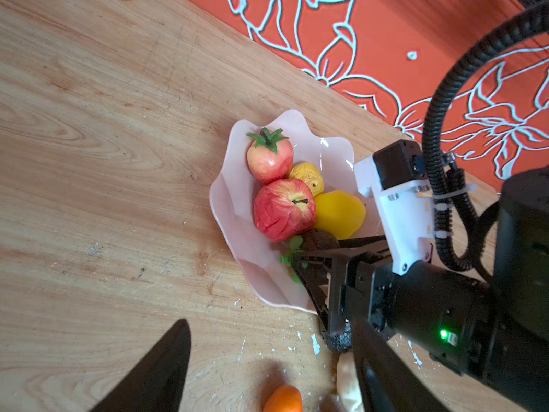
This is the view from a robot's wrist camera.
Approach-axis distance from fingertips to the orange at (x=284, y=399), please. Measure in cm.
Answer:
5.1 centimetres forward.
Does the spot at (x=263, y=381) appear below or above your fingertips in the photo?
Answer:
In the photo, the spot at (x=263, y=381) is below the fingertips.
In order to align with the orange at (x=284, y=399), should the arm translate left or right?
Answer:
Right, I think.
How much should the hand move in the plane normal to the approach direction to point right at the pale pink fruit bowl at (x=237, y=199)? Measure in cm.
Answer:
Move the gripper 3.6 centimetres left and 3.6 centimetres down.
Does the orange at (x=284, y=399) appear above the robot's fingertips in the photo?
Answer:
No.
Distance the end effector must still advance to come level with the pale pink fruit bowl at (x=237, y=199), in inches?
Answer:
Around 7.2 inches forward.
